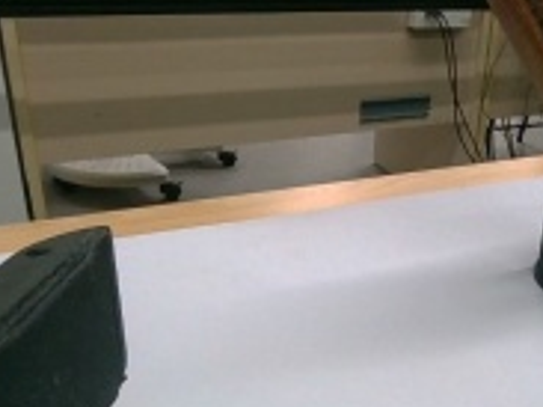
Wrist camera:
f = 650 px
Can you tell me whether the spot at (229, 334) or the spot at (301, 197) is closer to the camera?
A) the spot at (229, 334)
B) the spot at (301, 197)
A) the spot at (229, 334)
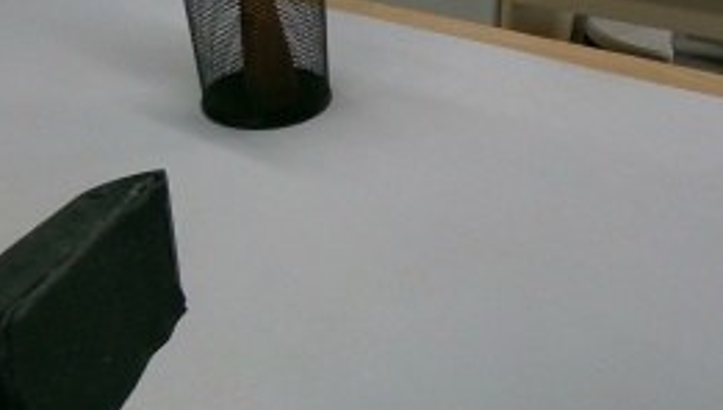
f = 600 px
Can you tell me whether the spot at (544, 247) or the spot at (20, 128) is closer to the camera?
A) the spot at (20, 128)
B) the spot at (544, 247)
B) the spot at (544, 247)
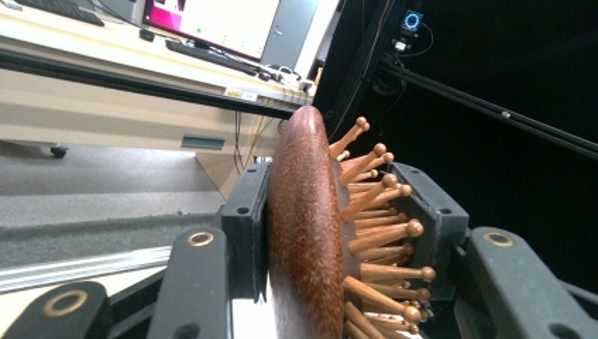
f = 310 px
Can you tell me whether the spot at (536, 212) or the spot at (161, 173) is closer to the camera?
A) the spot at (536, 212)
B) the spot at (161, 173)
A) the spot at (536, 212)
